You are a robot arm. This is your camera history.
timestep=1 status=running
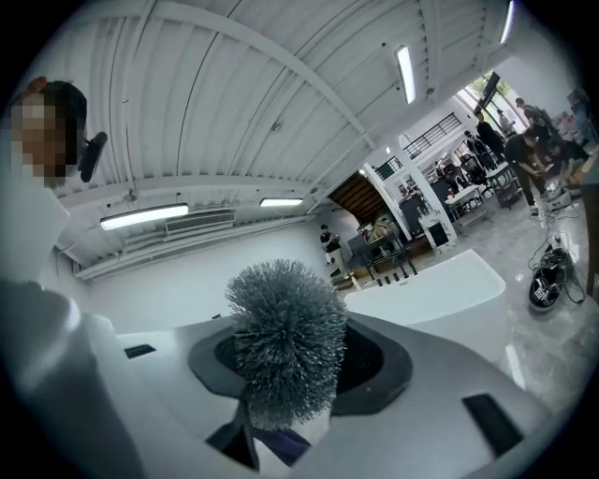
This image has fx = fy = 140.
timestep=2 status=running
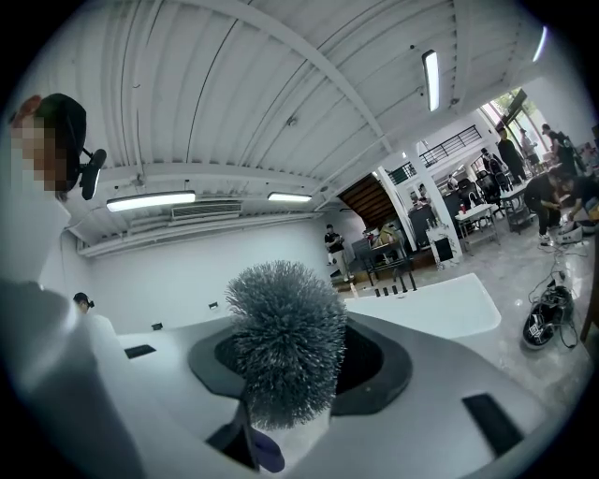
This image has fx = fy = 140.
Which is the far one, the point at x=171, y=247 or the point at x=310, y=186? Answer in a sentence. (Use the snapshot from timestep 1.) The farther one is the point at x=310, y=186.
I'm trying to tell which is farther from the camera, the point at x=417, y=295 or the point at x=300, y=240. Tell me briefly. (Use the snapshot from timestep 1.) Farther: the point at x=300, y=240
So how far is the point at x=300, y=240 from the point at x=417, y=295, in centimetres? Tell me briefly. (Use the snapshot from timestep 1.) Roughly 353 cm in a straight line.
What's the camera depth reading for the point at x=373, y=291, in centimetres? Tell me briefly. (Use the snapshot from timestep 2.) Depth: 272 cm.
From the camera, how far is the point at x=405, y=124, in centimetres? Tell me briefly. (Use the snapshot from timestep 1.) Close to 215 cm.
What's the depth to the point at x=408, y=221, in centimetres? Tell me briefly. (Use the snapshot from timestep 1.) Estimated at 289 cm.
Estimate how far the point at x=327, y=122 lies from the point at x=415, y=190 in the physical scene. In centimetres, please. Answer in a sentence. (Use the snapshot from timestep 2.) I'd say 691 cm.
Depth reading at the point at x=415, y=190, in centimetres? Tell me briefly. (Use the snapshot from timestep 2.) Around 583 cm.
